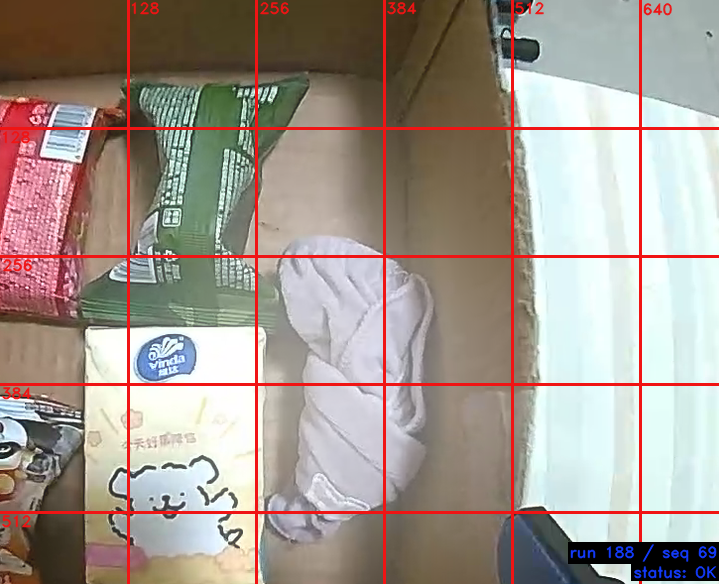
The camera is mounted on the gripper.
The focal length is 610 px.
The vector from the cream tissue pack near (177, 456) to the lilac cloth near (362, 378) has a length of 0.065 meters.
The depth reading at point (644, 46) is 1.220 meters.
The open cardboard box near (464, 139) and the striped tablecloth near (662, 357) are 0.169 meters apart.
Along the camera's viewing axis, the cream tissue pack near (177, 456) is 0.183 meters out.
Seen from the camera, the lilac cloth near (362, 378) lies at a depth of 0.200 meters.
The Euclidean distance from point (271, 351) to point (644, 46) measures 1.342 meters.
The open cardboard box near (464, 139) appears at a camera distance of 0.194 meters.
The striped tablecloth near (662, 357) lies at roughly 0.282 meters from the camera.
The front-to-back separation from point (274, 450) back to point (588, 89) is 0.075 meters.
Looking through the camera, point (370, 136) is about 0.266 meters away.
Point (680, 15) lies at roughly 1.277 meters from the camera.
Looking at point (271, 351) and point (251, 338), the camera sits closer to point (251, 338).
